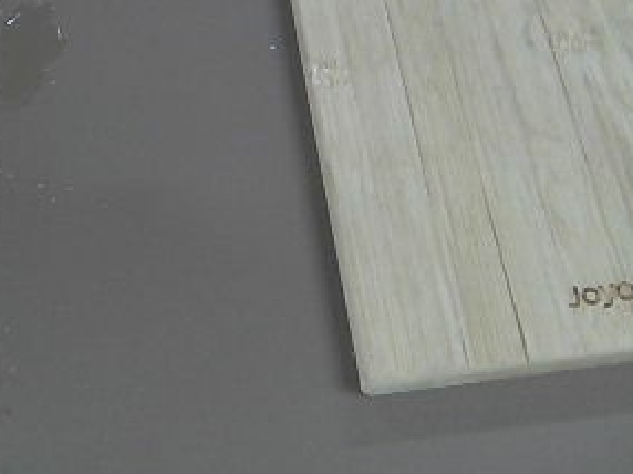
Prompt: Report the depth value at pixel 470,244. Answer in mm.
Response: It's roughly 430 millimetres from the lens.

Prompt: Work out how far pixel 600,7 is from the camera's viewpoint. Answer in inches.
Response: About 18.8 inches from the camera.

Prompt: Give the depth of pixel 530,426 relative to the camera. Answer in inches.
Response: Approximately 16.4 inches.

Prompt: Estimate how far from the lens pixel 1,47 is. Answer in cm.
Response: Depth: 49.1 centimetres.

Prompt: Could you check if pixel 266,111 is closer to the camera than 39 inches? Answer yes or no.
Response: Yes

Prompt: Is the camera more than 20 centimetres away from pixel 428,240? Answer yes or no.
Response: Yes

